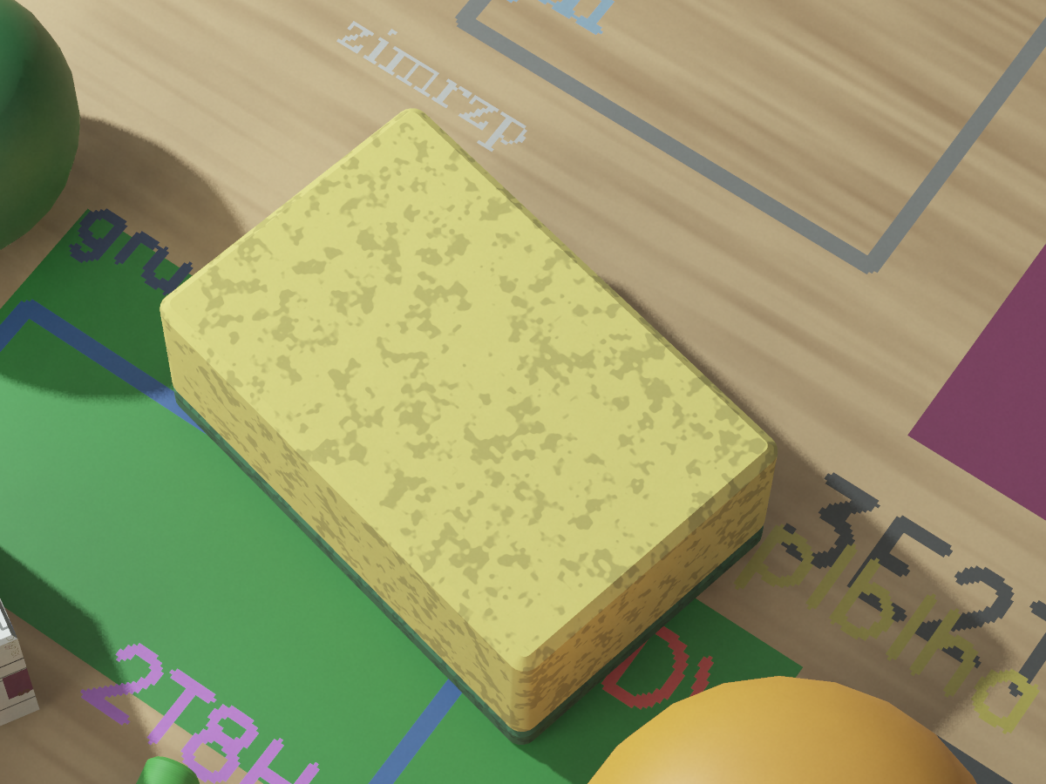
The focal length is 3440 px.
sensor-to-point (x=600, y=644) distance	24.9 inches
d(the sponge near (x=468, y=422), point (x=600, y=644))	1.9 inches
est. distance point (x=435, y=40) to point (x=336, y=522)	4.9 inches
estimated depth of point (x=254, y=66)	28.0 inches
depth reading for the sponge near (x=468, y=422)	24.8 inches
